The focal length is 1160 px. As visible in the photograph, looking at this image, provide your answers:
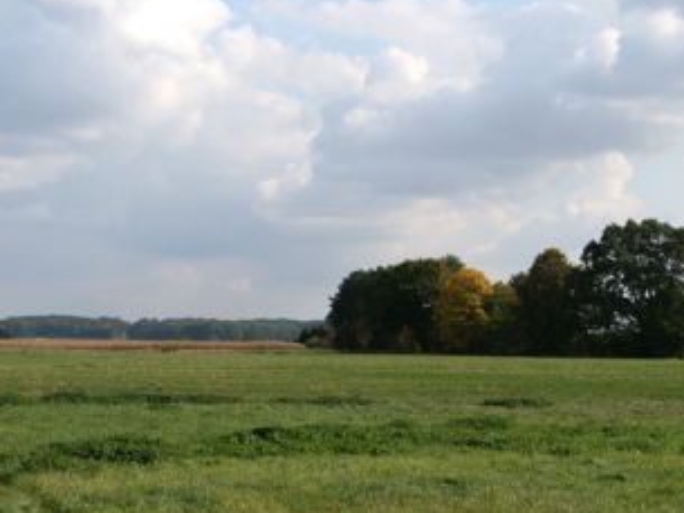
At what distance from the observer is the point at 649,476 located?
74.2 feet

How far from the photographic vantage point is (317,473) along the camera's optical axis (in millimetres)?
22205

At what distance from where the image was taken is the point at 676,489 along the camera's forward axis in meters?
20.7

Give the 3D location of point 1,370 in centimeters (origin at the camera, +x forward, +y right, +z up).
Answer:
(6616, -1974, -663)

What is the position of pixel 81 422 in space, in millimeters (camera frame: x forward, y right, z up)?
(32944, -7465, -4767)

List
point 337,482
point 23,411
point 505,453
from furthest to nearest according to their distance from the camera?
point 23,411
point 505,453
point 337,482

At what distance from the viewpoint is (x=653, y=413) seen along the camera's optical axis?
41288mm

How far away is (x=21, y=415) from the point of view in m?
34.9

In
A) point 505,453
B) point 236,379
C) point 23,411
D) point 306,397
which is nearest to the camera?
point 505,453

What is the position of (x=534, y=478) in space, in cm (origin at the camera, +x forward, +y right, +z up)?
(2205, 359, -415)

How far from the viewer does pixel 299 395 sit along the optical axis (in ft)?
158

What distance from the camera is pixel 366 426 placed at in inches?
1207

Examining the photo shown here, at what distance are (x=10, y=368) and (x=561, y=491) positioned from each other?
180 feet

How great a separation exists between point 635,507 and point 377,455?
26.7ft

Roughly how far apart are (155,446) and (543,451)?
879 cm

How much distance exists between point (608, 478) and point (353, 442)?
23.5 feet

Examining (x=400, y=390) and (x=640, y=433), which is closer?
(x=640, y=433)

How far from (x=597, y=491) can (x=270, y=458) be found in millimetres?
7552

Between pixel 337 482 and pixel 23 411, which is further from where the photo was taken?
pixel 23 411

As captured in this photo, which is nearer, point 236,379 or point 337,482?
point 337,482

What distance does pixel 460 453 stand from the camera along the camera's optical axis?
26.4 m

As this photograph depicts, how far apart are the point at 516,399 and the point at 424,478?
25663 millimetres

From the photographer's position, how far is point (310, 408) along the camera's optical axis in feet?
135
